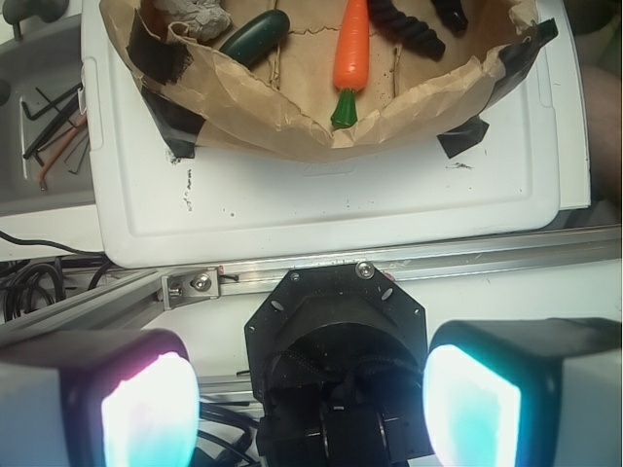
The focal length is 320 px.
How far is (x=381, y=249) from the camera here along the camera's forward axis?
278 millimetres

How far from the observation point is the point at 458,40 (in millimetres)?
258

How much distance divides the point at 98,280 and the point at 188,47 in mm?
240

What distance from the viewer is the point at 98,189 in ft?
0.92

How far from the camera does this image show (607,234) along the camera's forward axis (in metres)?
0.27

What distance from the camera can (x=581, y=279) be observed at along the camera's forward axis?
27.4 centimetres

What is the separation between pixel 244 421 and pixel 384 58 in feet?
1.13

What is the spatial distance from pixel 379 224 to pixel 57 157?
0.35 meters

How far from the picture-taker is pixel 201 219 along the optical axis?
0.918ft

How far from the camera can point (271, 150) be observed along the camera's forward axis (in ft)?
0.61

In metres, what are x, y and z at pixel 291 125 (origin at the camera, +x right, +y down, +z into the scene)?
(-0.002, -0.052, 0.150)

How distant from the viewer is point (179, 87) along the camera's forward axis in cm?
16.5

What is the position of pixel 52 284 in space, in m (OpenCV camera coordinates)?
(-0.237, 0.045, 0.298)

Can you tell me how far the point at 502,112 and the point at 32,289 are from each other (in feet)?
1.55

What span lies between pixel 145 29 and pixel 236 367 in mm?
261

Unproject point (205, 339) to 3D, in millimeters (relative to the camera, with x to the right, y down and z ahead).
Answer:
(-82, 92, 291)

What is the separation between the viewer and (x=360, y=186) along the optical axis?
276mm

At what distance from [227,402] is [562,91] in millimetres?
422
